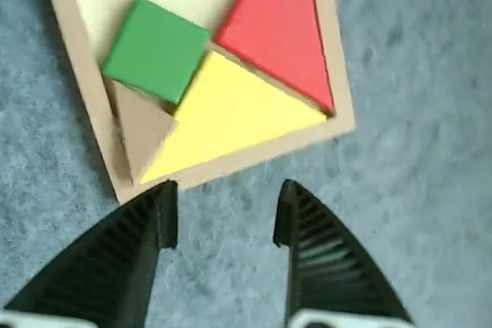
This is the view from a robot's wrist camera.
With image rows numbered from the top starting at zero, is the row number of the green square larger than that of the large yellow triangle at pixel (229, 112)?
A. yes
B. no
B
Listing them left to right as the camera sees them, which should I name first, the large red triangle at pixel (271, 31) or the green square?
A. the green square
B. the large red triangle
A
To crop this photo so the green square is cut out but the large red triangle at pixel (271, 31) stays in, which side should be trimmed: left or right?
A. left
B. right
A
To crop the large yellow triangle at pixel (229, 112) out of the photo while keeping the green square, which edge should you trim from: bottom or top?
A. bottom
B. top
A
